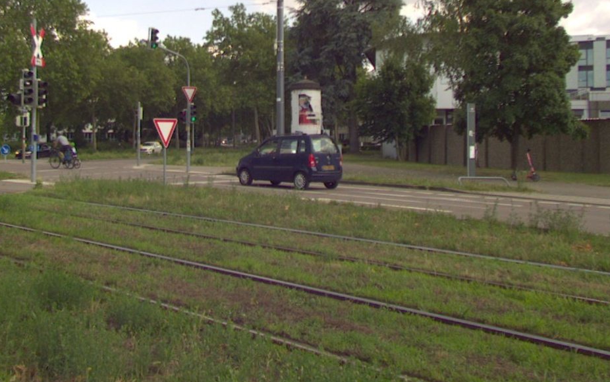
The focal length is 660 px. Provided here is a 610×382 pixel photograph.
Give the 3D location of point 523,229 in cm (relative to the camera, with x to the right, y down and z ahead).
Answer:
(322, 52, 1055)

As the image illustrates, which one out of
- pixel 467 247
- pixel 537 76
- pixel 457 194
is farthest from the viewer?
pixel 537 76

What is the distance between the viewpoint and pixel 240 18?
54.3 m

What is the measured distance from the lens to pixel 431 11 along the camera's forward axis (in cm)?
3342

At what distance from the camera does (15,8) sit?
60.2 meters

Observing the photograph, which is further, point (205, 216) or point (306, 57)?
point (306, 57)

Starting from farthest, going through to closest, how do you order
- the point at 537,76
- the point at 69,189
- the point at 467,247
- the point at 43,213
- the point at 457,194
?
the point at 537,76
the point at 457,194
the point at 69,189
the point at 43,213
the point at 467,247

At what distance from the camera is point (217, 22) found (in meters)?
53.7

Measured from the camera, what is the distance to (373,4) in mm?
53211

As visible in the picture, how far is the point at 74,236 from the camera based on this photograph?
32.1ft

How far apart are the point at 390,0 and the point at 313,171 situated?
37153 mm

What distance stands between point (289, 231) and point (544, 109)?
18.6 m

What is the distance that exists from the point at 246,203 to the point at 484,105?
642 inches

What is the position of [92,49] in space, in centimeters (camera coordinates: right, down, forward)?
(-1990, -1283, 5880)

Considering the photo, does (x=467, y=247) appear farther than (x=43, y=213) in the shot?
No

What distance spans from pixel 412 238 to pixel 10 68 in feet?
172

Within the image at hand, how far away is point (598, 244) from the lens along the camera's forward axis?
930 centimetres

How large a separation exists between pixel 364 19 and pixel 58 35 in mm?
29230

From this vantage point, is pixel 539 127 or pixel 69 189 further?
pixel 539 127

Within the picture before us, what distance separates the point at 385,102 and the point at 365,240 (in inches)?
1246

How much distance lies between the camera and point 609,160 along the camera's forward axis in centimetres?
2989

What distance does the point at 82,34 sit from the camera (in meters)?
58.4

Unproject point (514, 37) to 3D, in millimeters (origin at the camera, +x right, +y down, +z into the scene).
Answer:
(8746, -6358, 28897)
